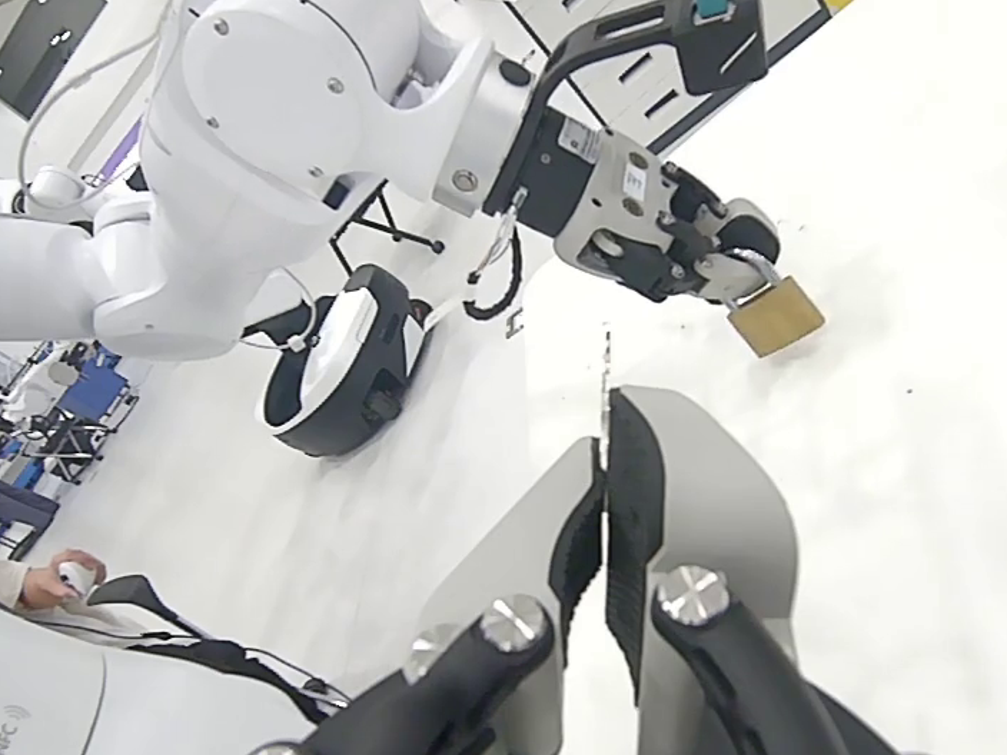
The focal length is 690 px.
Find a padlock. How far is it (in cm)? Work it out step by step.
Position in the image: (778, 315)
Edges: (733, 323), (791, 277)
Apparent size = sqrt((791 - 733)^2 + (323 - 277)^2) = 74 px
Actual size: about 3.9 cm
Depth = focal length * actual size / apparent size = 690 * 3.9 / 74 = 36.4 cm
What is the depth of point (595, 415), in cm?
49.3
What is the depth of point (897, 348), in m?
0.35
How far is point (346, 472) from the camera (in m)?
2.11
